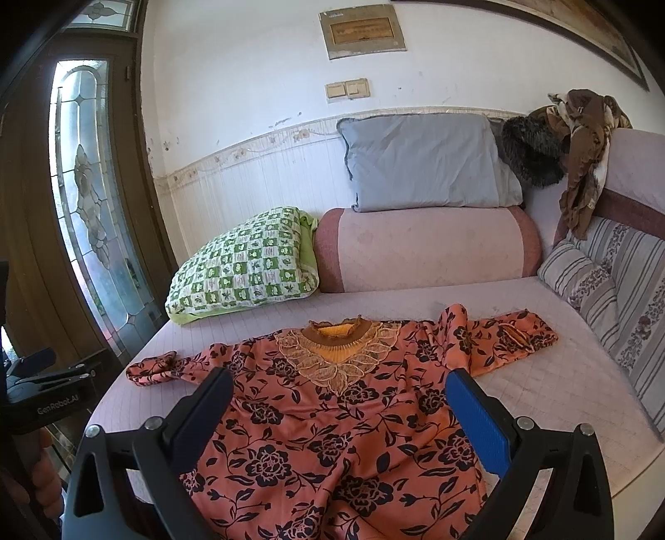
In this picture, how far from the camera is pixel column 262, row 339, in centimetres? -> 59.2 cm
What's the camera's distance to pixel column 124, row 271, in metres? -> 0.853 m
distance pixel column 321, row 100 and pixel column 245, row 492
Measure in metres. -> 1.179 m
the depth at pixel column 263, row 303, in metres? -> 0.735 m
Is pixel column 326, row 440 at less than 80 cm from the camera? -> yes
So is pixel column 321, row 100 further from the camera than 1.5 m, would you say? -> no
